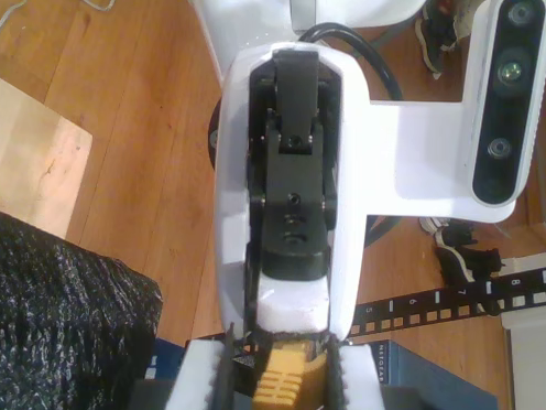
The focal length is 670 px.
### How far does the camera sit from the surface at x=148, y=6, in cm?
202.3

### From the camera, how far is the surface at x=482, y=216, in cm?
30.5

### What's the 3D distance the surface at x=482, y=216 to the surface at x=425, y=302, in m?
0.259

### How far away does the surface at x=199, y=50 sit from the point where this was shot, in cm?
215.8

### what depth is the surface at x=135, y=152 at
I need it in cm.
184.2

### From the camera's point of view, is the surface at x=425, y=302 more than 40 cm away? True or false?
true

